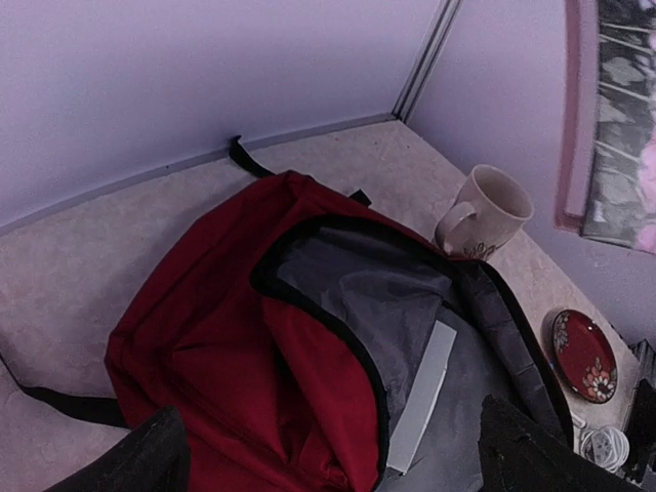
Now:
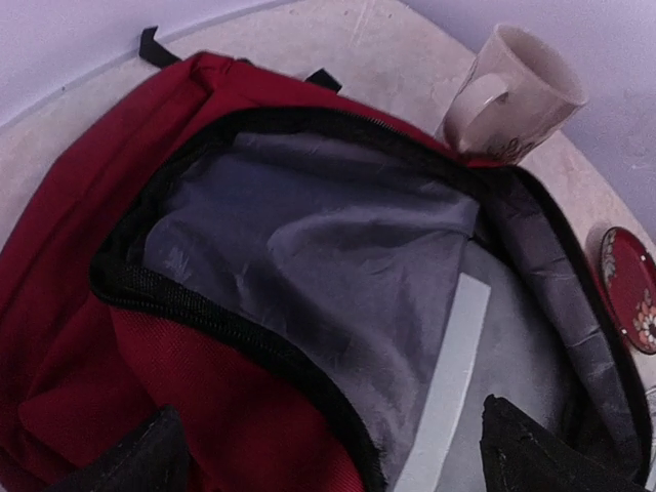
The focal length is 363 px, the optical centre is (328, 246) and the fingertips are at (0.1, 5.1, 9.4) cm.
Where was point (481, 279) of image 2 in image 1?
[450, 326]
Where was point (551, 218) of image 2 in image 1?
[504, 295]
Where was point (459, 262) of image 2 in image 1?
[436, 312]
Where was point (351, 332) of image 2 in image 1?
[375, 331]
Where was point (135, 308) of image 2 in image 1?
[277, 298]
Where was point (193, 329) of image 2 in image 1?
[305, 312]
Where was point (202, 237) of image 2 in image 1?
[305, 274]
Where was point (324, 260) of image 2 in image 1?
[363, 296]
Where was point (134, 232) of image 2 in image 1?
[268, 267]
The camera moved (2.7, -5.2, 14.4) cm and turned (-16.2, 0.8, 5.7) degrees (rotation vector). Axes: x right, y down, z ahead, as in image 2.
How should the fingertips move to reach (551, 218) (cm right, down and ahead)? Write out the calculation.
In image 1: (504, 295)
Lens distortion: too large to triangulate
Depth by eye ≈ 23.6 cm
Right of the camera ≈ 16.7 cm
Down from the camera ≈ -2.1 cm
From the fingertips = (right, down, depth) − fingertips = (16.7, -2.1, 23.6) − (0.1, 5.1, 9.4) = (16.6, -7.2, 14.2) cm
Is that point where the fingertips would close? no
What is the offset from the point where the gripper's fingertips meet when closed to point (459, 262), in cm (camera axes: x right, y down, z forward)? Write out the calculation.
In image 1: (436, 312)
Lens distortion: small
With the camera's turn undone = (436, 312) rotated by (16.2, -0.8, -5.7) degrees = (431, 198)
Shift in y = 198 − 262 = -64 px
Pixels from centre = 198 − 246 = -48 px
Depth = (focal length × move down − pixels from centre × move ahead) ÷ shift = (363 × (-5.2) − (-48) × 14.4) ÷ (-64) = (-1887.6 − (-691.2)) ÷ (-64) = -1196.4 ÷ (-64) = 18.7 cm
Right of the camera ≈ 7.1 cm
Down from the camera ≈ 0.9 cm
From the fingertips = (right, down, depth) − fingertips = (7.1, 0.9, 18.7) − (0.1, 5.1, 9.4) = (7.0, -4.2, 9.3) cm
Is that point where the fingertips would close? no
